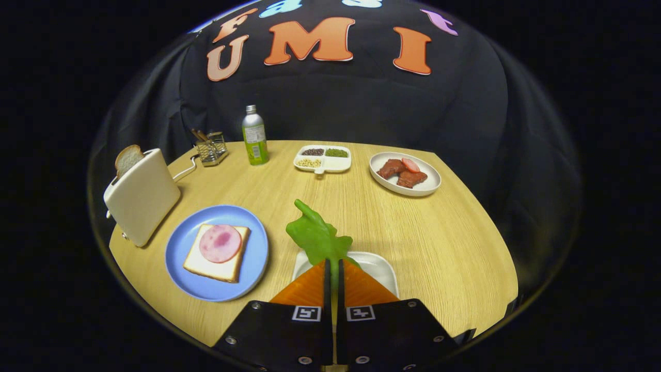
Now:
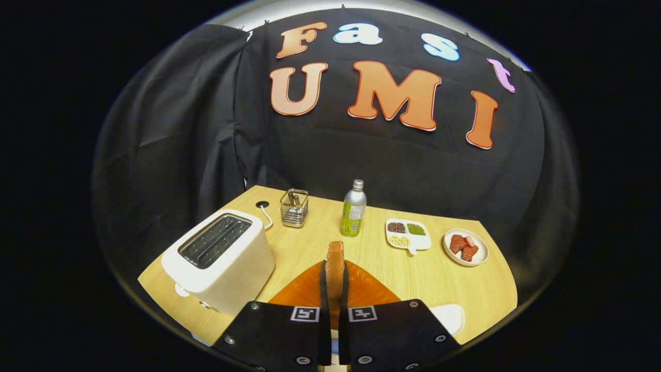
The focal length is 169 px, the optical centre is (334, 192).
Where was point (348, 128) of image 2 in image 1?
[267, 76]
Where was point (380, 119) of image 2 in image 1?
[294, 61]
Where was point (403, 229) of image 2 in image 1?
[319, 153]
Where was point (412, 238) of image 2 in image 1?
[328, 160]
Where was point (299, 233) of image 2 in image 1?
[214, 171]
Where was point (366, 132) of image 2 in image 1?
[283, 74]
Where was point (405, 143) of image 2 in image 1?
[322, 76]
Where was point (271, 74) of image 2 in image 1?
[208, 55]
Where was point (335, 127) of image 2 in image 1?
[256, 78]
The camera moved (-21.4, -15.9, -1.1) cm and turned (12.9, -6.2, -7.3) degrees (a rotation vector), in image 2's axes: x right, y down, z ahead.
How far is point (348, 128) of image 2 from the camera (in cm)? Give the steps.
In image 1: (267, 76)
Lens distortion: too large to triangulate
Depth ≈ 64.8 cm
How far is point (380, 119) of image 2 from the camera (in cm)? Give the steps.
In image 1: (294, 61)
Lens distortion: too large to triangulate
Depth ≈ 59.0 cm
